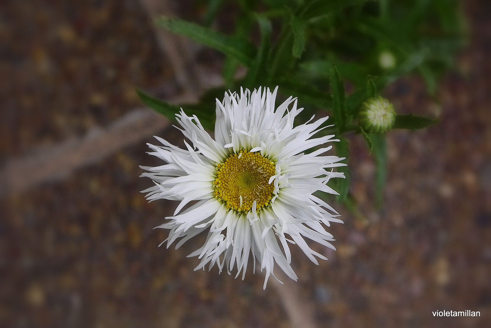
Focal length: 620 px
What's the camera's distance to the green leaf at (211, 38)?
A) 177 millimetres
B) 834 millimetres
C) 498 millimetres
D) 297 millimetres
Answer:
D
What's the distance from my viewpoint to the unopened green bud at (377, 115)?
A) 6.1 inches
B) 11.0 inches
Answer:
B
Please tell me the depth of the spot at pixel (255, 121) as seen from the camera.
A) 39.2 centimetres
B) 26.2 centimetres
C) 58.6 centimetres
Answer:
B
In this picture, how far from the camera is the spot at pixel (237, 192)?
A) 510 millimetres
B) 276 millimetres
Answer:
B
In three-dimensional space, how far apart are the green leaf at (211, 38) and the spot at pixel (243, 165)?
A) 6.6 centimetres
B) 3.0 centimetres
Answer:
A
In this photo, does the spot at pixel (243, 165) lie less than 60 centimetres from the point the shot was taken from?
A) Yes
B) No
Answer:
A
